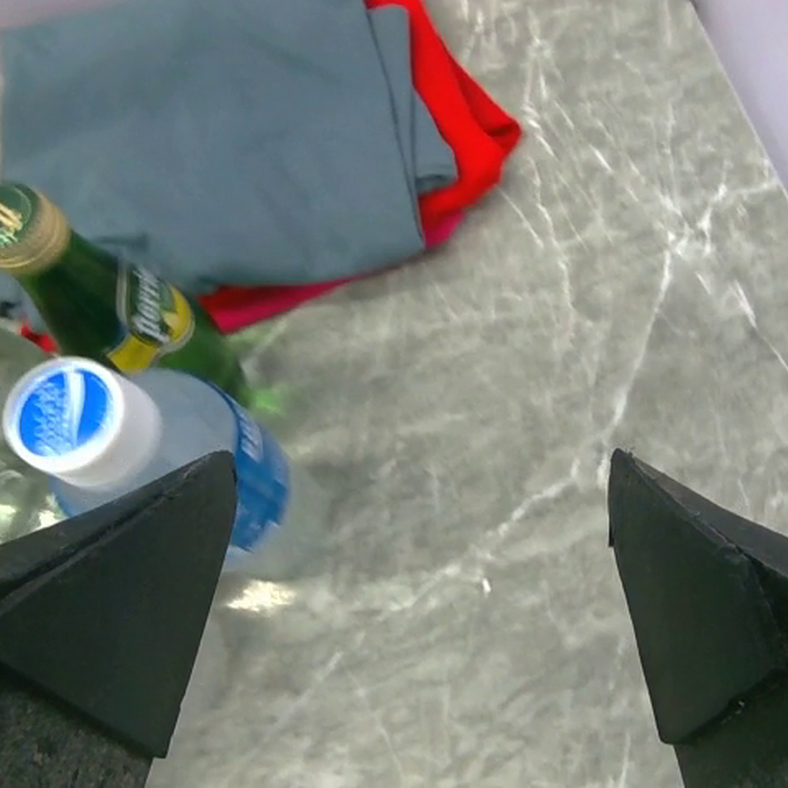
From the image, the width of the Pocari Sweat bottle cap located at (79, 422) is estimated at 4 centimetres.
